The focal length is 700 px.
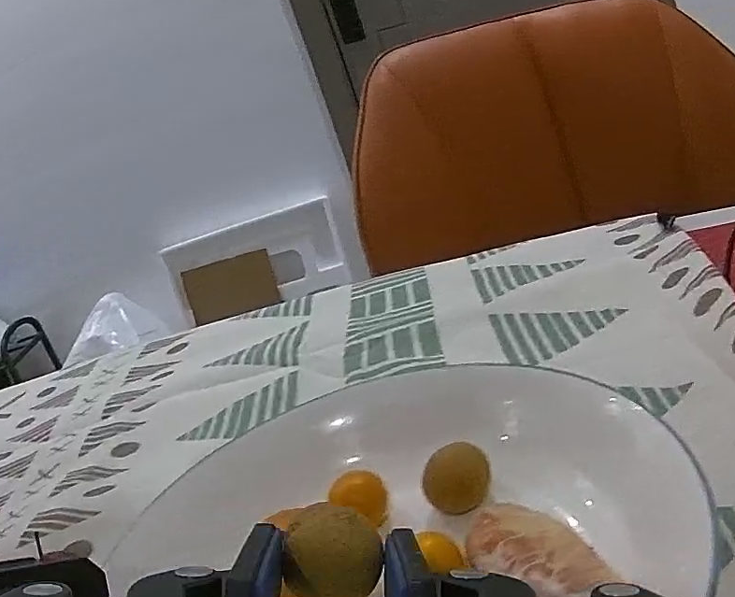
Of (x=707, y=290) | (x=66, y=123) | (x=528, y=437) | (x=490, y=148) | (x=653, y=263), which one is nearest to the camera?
(x=528, y=437)

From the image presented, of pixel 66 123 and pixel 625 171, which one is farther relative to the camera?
pixel 66 123

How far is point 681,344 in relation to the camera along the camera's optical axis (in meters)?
0.307

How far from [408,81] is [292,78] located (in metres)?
0.980

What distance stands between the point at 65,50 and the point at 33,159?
31.3cm

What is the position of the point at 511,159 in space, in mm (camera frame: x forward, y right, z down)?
(715, 150, -148)

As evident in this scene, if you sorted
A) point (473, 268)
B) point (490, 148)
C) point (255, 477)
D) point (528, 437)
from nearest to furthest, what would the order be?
point (528, 437) < point (255, 477) < point (473, 268) < point (490, 148)

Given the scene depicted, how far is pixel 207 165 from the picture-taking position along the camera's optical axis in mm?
1705

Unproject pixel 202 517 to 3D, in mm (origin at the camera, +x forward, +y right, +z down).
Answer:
(259, -65, 85)

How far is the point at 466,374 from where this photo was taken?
0.278 metres

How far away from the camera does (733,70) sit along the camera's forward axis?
639 mm

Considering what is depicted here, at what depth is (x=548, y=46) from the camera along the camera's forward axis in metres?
0.724

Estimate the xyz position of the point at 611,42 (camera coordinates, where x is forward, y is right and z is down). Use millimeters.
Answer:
(701, 267, -286)

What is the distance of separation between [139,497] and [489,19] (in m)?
1.471

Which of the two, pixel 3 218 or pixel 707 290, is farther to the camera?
pixel 3 218

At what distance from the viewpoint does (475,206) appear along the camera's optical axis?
0.699 meters

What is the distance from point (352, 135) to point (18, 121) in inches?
35.44

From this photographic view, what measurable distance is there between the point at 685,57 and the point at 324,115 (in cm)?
108.6

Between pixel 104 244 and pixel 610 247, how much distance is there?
1613 mm

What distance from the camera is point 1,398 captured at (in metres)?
0.560

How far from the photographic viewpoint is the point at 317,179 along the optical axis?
1702 mm

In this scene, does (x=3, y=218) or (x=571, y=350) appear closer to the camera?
(x=571, y=350)

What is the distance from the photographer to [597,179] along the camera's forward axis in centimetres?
72.8
